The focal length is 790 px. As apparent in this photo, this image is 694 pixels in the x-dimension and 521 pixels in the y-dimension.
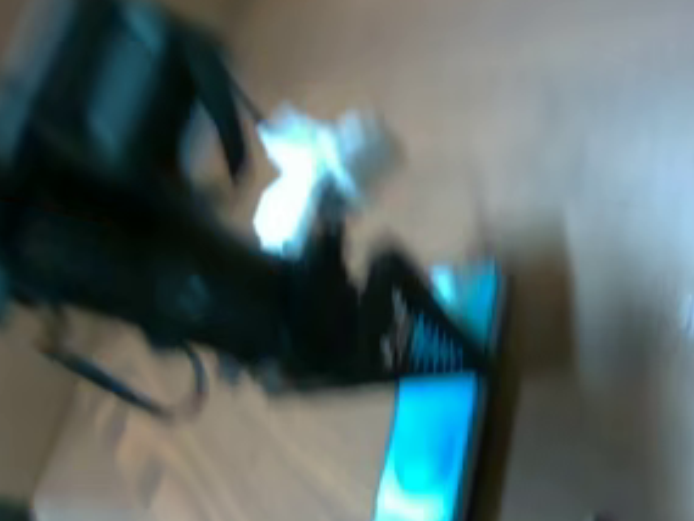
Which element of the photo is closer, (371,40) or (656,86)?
(656,86)

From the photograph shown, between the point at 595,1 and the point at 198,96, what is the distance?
0.222m

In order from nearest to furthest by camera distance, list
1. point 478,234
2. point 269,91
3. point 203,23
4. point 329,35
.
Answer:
point 478,234
point 329,35
point 269,91
point 203,23

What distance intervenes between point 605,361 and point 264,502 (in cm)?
26.8

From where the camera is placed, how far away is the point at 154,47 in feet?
0.953

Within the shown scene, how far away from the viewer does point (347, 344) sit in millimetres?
309

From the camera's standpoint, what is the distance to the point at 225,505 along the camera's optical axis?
0.545 meters

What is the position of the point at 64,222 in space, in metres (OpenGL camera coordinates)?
(-0.096, 0.012, -0.283)

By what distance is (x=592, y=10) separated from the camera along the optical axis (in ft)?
1.335

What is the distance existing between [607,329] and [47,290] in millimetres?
219

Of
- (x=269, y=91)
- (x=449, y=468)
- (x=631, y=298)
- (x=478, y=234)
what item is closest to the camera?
(x=631, y=298)

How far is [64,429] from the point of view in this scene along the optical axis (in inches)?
35.49

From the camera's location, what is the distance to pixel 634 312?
317mm

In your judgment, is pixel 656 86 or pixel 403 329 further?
pixel 656 86

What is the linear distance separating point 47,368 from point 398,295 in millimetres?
710

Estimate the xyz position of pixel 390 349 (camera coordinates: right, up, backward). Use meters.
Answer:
(0.018, -0.036, -0.318)

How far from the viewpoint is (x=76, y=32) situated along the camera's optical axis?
0.948 ft

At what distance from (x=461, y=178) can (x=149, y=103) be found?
20.9 centimetres

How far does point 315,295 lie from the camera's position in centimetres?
31.4

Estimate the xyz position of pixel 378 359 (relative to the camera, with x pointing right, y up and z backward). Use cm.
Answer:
(1.3, -4.0, -31.3)

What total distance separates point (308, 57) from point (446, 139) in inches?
9.98

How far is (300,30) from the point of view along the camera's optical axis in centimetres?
72.2
